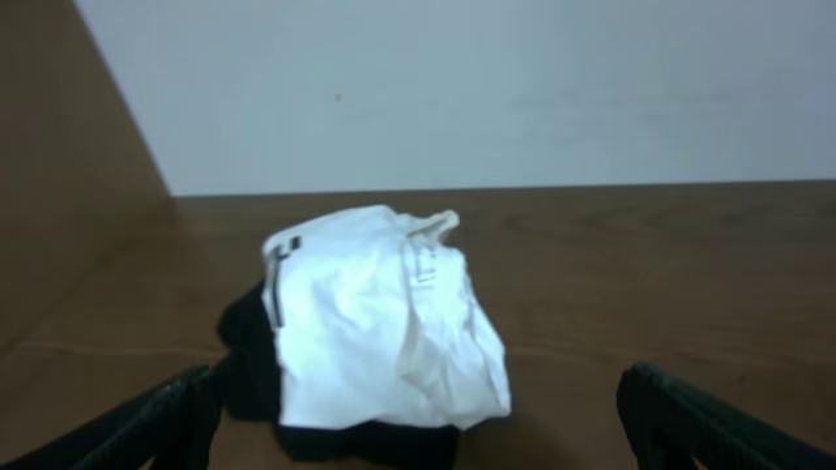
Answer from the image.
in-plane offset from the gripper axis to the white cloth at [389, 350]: Left 2.3 centimetres / down 14.5 centimetres.
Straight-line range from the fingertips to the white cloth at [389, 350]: 22.9 centimetres.
